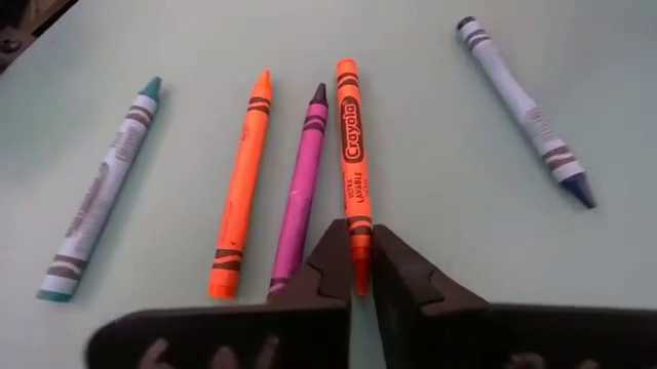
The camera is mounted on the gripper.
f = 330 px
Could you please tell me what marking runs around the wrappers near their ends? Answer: Dark wavy bands
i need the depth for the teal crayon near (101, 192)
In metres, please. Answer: 0.117
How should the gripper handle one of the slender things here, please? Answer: Gently, so it doesn't snap
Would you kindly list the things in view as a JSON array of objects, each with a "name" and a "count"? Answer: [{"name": "crayon", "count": 5}, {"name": "black gripper", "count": 1}, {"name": "pale table surface", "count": 1}]
